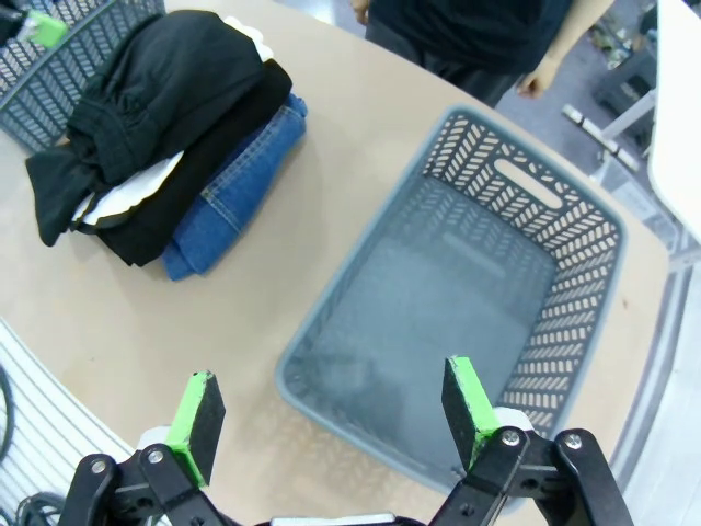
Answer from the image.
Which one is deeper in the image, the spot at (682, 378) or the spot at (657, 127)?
The spot at (682, 378)
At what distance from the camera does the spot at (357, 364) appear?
About 39.3 centimetres
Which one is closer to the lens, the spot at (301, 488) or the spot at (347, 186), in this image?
The spot at (301, 488)
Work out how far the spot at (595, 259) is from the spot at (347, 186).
About 28.5 centimetres
